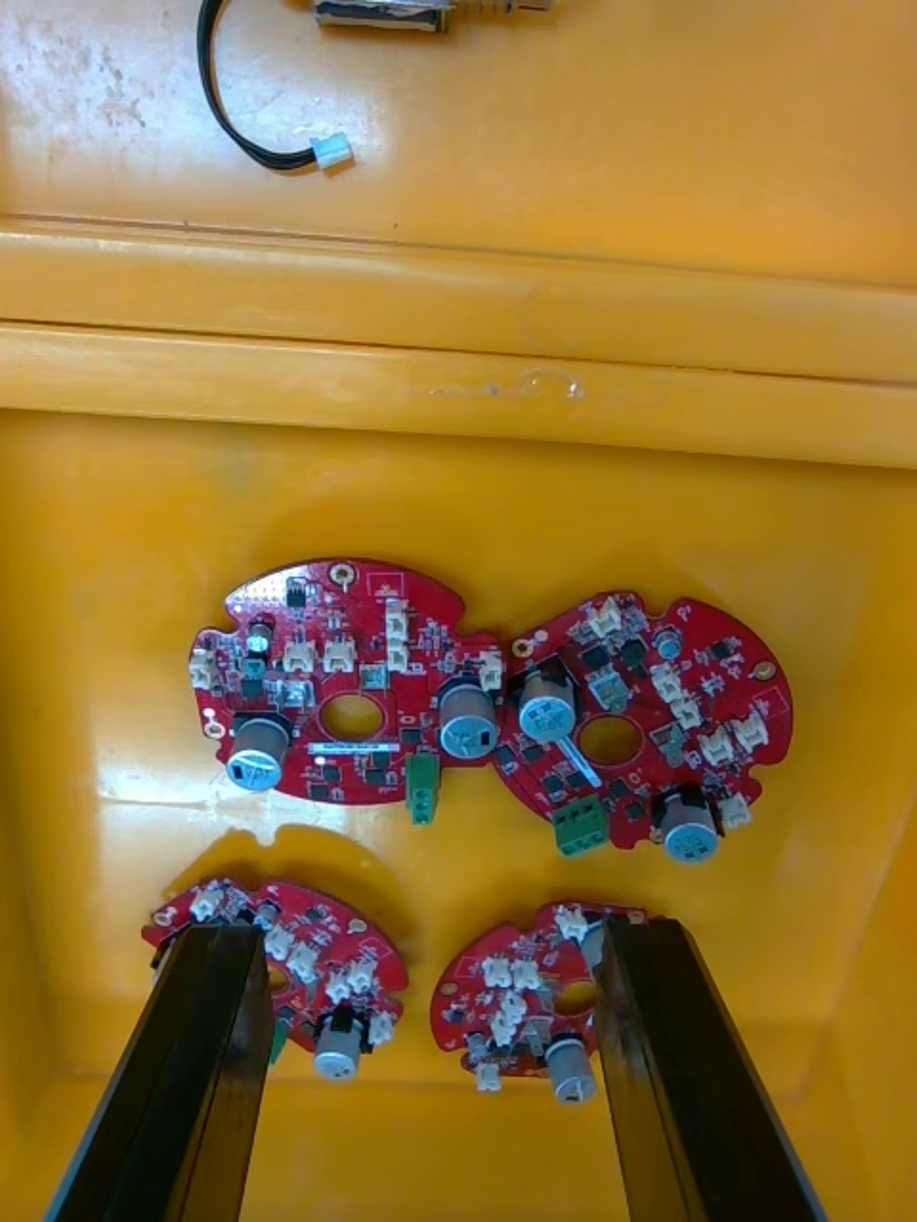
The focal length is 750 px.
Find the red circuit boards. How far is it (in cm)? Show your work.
Pixel: (344, 699)
Edges: (189, 664), (500, 696)
Size in the image = √((500 − 189)² + (696 − 664)²) = 313 px
Real size ≈ 9.0 cm
Depth = focal length × real size / size in the image = 750 × 9.0 / 313 = 21.6 cm
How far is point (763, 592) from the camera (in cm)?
21.9
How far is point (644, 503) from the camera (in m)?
0.21
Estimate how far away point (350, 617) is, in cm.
20.8
